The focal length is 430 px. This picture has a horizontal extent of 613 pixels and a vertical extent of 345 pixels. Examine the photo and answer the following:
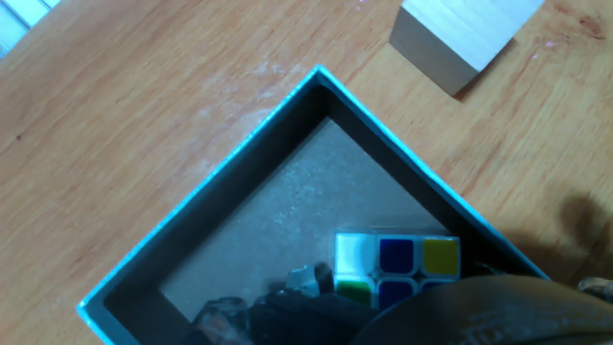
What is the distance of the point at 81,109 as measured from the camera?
26.1 cm

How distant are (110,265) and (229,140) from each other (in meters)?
0.100

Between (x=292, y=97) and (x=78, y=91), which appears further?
(x=78, y=91)

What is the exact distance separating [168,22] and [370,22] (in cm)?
12.2

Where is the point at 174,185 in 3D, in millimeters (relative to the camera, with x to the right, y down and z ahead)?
(-81, 6, 256)

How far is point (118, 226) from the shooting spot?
255 mm

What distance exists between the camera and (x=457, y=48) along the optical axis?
206 millimetres

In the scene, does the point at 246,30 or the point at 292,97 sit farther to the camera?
the point at 246,30

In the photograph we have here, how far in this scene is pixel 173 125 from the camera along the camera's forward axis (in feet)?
0.848

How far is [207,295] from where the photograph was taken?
0.815 feet

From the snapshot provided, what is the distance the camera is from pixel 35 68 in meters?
0.263

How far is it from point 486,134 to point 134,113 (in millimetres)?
207

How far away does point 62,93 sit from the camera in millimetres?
262

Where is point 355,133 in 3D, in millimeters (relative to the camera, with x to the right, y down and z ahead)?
(25, -24, 248)

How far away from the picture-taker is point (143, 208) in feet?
0.838

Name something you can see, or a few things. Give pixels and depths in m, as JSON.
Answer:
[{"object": "cube", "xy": [397, 261], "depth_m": 0.186}, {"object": "brownish box floor", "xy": [286, 220], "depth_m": 0.250}, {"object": "pale tan block", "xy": [464, 38], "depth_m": 0.206}]

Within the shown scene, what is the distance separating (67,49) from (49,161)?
0.225 feet
